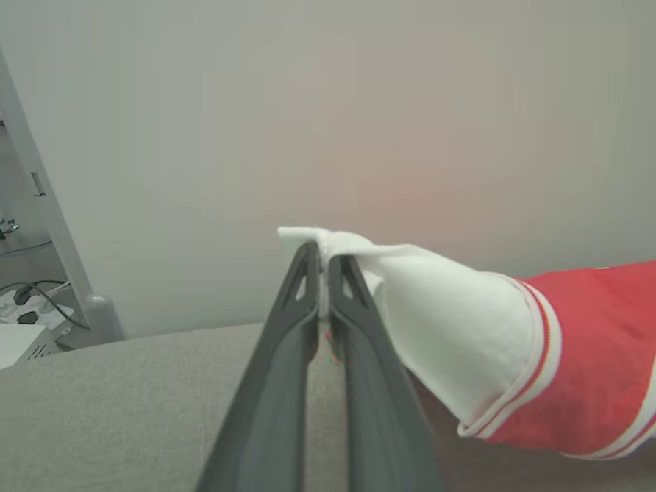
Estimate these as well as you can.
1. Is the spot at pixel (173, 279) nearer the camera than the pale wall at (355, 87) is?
Nope
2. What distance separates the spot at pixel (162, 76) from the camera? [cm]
~40.7 centimeters
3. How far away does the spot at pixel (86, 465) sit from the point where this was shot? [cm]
~24.0 centimeters
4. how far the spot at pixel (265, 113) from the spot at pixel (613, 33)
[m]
~0.469 meters
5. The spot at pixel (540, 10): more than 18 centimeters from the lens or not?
Yep
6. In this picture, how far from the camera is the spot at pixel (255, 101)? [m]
~0.439 meters
